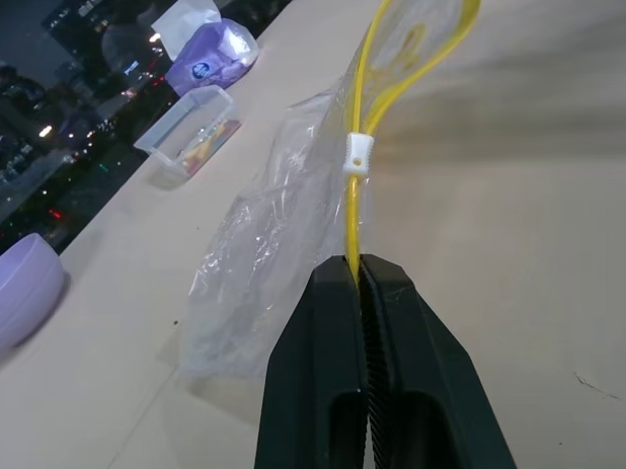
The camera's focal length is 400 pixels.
Operator: From the camera's point of view, is point (x=395, y=166) or point (x=480, y=182) farther away? Return JSON.
Robot: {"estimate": "point (x=395, y=166)"}
Operator: Is point (x=392, y=275) set back farther from the camera than point (x=143, y=378)? Return JSON.
Robot: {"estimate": false}
Operator: Not the pixel distance, the real one: how far is point (x=574, y=319) from point (x=480, y=182)? (in mm) Return JSON.
Robot: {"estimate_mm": 77}
Operator: How far is it from point (x=242, y=131) over to point (x=143, y=378)? (in mm) Return JSON.
Robot: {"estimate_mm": 275}
Operator: Say the depth of point (x=484, y=241). (in mm) Return JSON.
Robot: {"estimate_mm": 159}
Operator: Is point (x=242, y=131) more than 300 mm from where the picture was taken? Return JSON.
Robot: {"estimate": true}
Operator: Checking: how far is point (x=574, y=319) from my camera right now? (in mm) Return JSON.
Robot: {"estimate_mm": 123}
